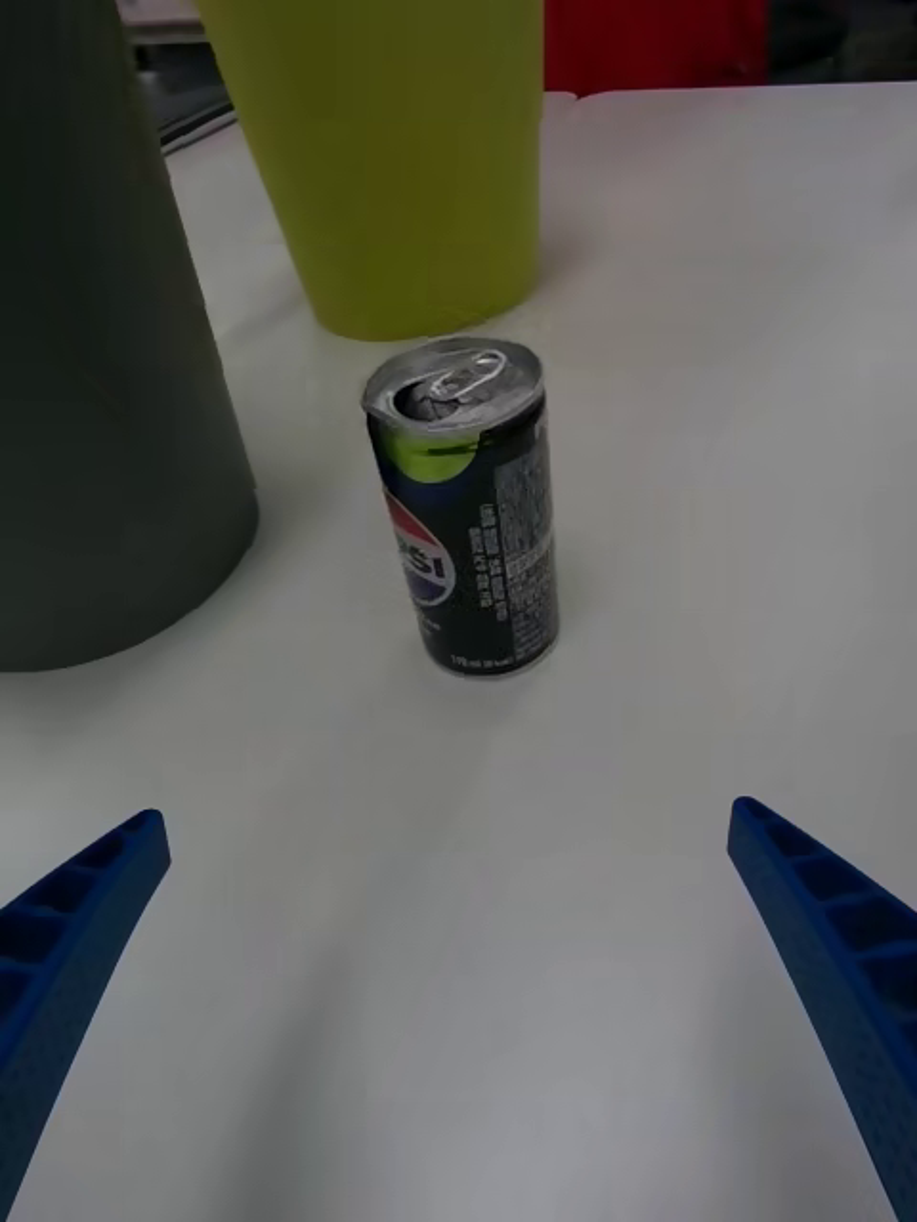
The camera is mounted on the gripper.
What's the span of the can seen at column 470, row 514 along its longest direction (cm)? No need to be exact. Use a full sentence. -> Judging from the image, the can seen at column 470, row 514 is about 11 centimeters long.
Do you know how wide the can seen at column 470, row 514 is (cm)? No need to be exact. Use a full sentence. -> Measured across, the can seen at column 470, row 514 comes to 5 centimeters.
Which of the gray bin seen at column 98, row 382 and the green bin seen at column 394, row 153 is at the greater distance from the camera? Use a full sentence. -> Of the gray bin seen at column 98, row 382 and the green bin seen at column 394, row 153, the one with the larger depth is the green bin.
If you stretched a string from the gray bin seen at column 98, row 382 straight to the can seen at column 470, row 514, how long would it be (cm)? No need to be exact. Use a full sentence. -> The segment joining the gray bin seen at column 98, row 382 and the can seen at column 470, row 514 has a length of 13 centimeters.
